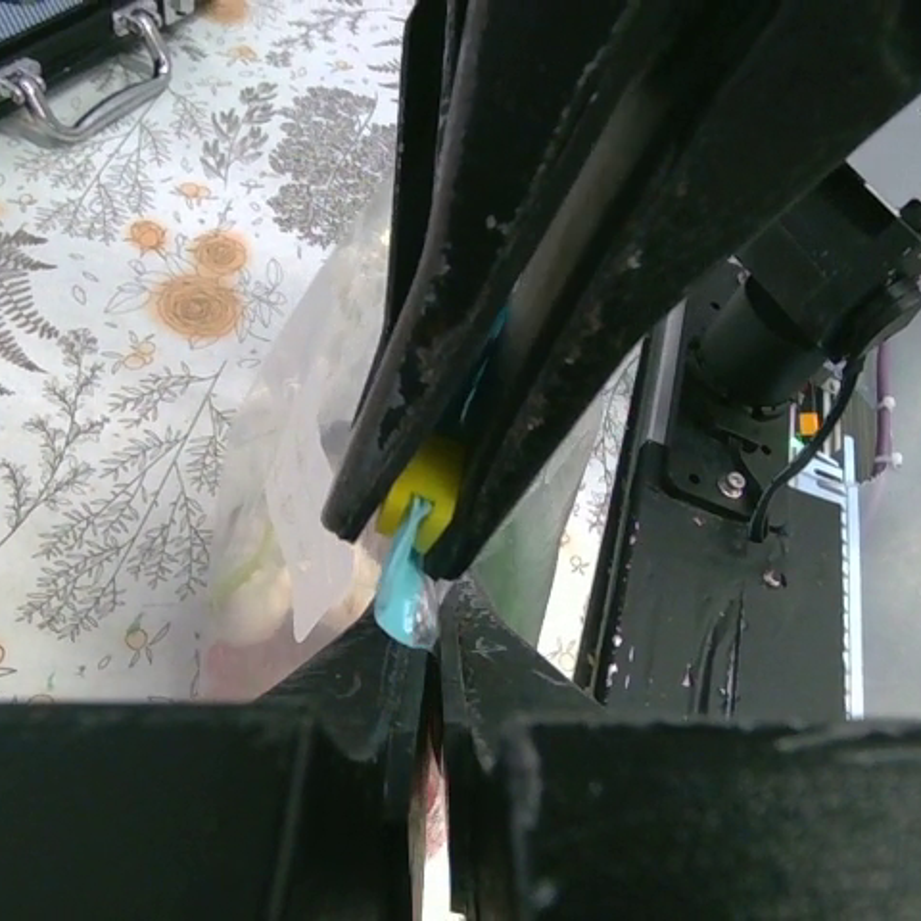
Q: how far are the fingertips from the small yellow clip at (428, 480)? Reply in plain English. approx 5.4 centimeters
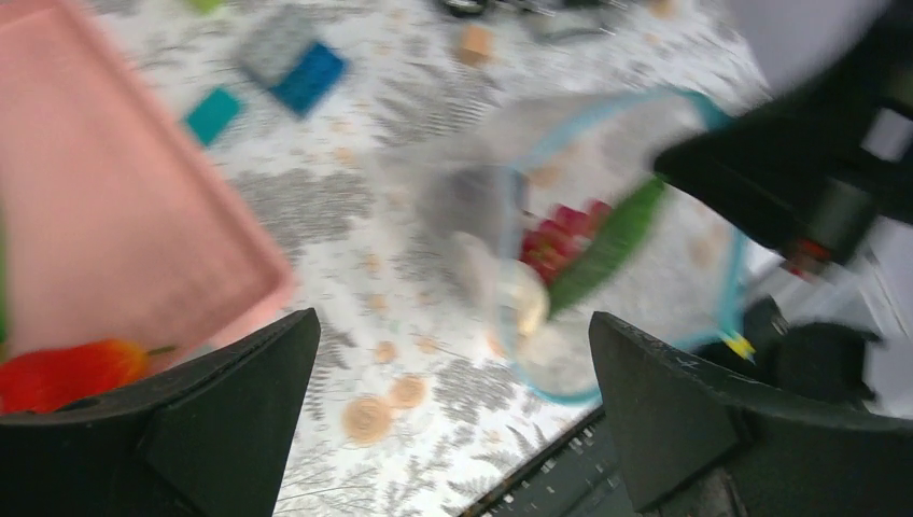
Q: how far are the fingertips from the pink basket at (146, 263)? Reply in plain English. approx 30.3 centimeters
